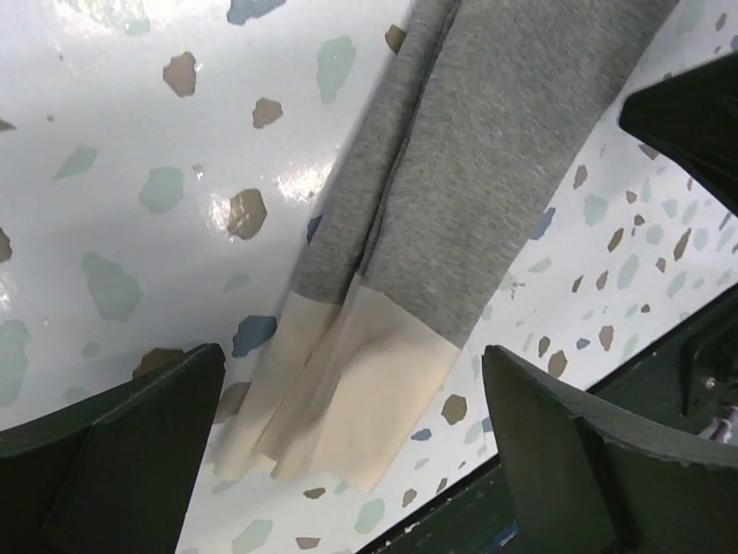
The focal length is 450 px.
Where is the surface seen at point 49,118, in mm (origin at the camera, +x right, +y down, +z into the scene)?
(-81, -40, 110)

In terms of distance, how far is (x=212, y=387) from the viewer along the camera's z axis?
0.139 meters

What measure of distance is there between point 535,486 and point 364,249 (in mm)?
92

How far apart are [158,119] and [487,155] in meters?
0.108

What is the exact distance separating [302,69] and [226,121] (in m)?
0.028

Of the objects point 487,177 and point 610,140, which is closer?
point 487,177

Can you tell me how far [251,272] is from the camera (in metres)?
0.149

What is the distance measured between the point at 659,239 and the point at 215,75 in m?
0.249

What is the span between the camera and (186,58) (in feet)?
0.392

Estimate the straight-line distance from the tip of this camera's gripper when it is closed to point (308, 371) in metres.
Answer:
0.028

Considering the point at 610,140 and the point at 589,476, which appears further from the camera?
the point at 610,140

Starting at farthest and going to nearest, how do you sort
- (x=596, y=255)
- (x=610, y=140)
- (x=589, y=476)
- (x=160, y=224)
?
(x=596, y=255)
(x=610, y=140)
(x=160, y=224)
(x=589, y=476)

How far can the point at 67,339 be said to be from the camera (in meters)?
0.129

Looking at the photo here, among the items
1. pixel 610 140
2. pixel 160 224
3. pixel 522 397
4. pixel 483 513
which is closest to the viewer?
pixel 522 397

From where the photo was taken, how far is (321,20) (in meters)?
0.132

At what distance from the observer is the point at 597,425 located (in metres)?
0.082

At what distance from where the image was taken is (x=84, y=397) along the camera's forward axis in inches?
5.36

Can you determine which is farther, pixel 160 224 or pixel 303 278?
pixel 303 278

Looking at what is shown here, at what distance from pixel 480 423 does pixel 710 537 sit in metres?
0.185

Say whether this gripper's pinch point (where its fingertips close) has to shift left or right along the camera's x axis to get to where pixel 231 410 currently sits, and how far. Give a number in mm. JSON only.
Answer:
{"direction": "left", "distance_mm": 44}

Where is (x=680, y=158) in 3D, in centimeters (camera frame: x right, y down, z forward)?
(10.1, -4.0, 14.7)

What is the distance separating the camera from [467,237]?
17.0cm

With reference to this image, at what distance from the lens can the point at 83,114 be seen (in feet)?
0.371

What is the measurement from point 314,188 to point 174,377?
2.86 inches

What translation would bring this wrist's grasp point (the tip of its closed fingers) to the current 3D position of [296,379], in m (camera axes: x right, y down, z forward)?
(-0.022, 0.013, 0.023)

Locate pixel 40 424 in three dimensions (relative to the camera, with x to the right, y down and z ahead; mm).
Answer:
(-62, 26, 82)

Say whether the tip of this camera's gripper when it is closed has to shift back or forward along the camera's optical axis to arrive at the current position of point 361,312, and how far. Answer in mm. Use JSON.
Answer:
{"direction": "forward", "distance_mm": 19}
